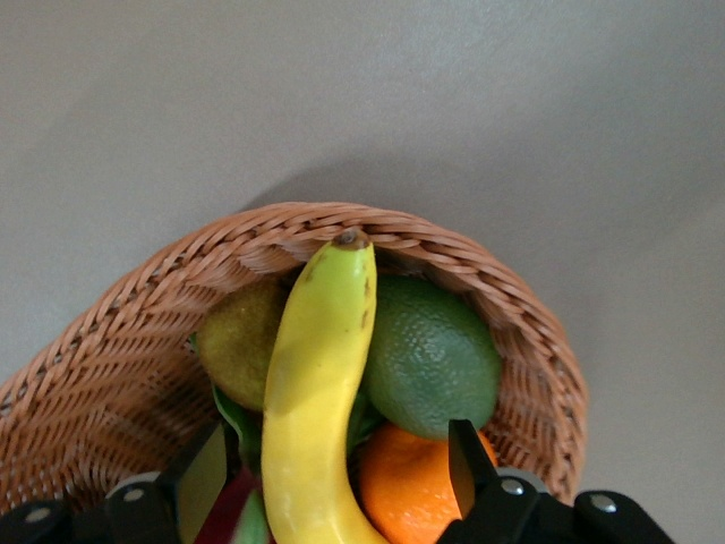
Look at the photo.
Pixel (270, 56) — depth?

215mm.

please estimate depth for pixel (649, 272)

245mm.

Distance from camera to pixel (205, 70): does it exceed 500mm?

No.

